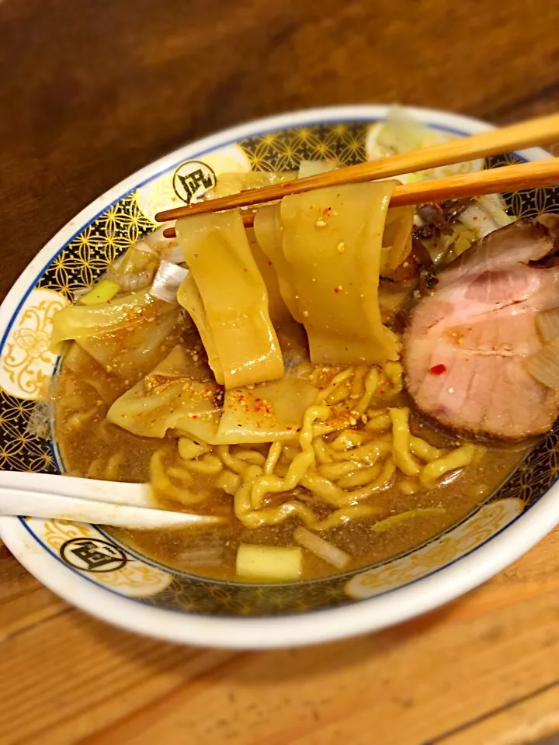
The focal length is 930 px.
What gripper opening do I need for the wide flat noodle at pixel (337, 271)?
Approx. 3.4 centimetres.
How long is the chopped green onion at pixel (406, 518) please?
Approx. 2.4 centimetres.
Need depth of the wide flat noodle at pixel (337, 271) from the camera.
Approx. 31.4 centimetres.
